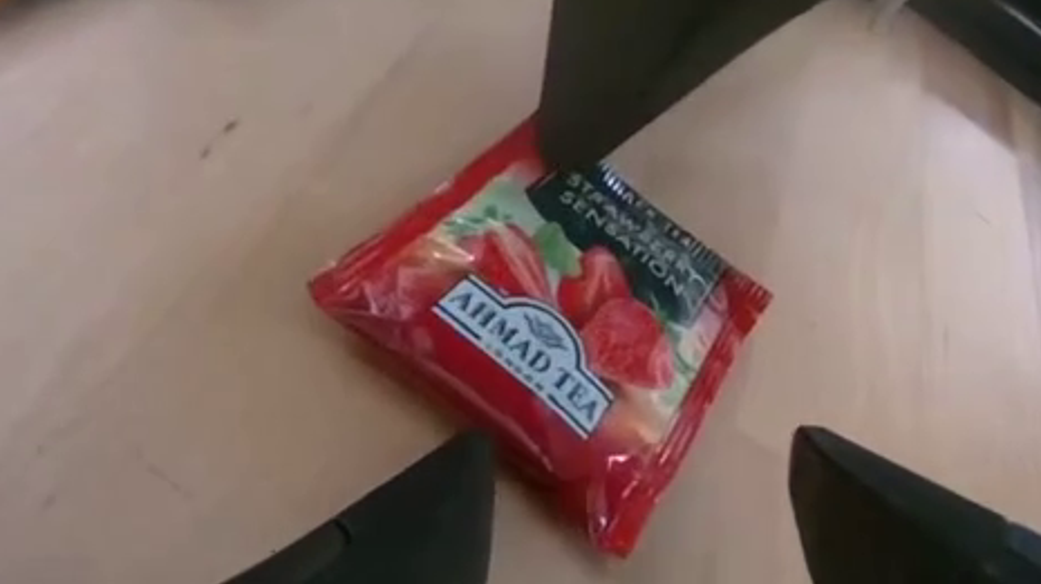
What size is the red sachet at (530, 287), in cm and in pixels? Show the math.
Actual size ≈ 6.3 cm
Endpoints: (428, 199), (696, 430)
Size in the image = √((696 - 428)² + (430 - 199)²) = 354 px
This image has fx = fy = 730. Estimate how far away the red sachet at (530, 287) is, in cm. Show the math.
Distance from the camera = focal length × actual size / size in the image = 730 × 6.3 / 354 = 13.0 cm
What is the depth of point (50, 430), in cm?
8.8
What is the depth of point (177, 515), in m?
0.090
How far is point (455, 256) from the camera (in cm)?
12.4
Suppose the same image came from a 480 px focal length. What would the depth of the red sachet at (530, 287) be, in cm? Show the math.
Distance from the camera = focal length × actual size / size in the image = 480 × 6.3 / 354 = 8.5 cm
